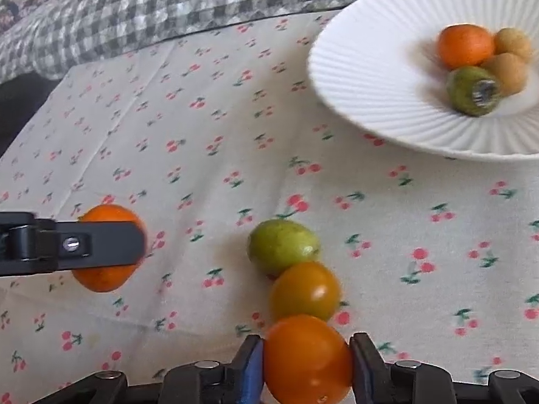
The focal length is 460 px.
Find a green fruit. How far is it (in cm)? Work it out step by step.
Location: (278, 244)
Edges: (249, 258), (311, 231)
Size in pixels = √((311 − 249)² + (258 − 231)²) = 68 px
Physical size ≈ 3.2 cm
Depth = focal length × physical size / size in pixels = 460 × 3.2 / 68 = 21.6 cm
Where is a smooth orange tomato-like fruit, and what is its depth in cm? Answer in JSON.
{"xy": [305, 357], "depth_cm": 12.5}
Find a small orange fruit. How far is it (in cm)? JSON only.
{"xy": [464, 44], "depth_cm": 25.1}
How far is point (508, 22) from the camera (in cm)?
27.4
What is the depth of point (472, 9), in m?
0.286
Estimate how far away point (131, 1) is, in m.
0.461
